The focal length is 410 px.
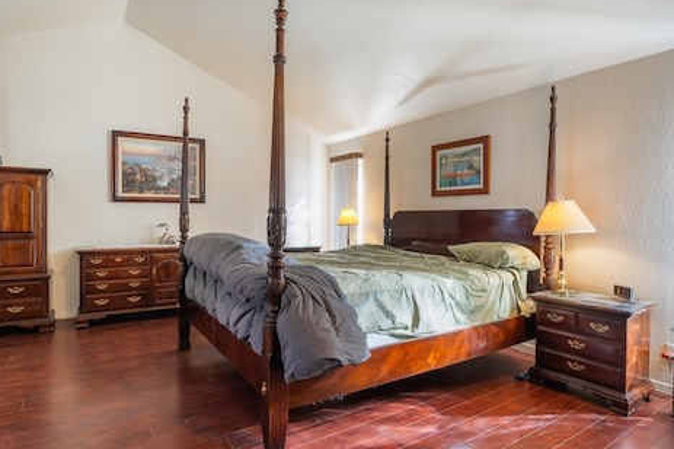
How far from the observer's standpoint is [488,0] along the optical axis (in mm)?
2708

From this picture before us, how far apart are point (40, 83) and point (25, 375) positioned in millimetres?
3119

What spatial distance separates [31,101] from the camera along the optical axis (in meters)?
4.36

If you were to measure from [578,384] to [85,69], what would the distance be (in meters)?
5.53

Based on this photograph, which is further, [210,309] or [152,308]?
[152,308]

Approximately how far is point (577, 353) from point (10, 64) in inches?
226

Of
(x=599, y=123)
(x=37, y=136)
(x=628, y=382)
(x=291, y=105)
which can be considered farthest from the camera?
(x=291, y=105)

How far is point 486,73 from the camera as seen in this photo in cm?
351

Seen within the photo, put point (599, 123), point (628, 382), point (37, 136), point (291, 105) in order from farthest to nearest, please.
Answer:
point (291, 105)
point (37, 136)
point (599, 123)
point (628, 382)

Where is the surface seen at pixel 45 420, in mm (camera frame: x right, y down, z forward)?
(-1611, 1083, 2283)

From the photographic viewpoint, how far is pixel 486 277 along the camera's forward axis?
9.49 feet

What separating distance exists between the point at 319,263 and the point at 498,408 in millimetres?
1622

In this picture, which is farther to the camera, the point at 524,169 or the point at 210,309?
the point at 524,169

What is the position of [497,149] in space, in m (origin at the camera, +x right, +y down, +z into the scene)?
(1.48, -0.69, 3.79)

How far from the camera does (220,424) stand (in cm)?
228

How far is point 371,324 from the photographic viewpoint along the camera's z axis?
231 cm

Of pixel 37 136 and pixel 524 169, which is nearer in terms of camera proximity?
pixel 524 169

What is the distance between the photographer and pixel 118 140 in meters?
4.78

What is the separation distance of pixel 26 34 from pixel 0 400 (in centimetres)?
377

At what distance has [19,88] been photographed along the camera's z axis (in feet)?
14.1

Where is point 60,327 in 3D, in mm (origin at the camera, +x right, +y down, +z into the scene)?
(-2851, 1057, 4250)

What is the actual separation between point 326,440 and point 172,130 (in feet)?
14.1

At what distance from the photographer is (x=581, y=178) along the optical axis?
10.4 ft
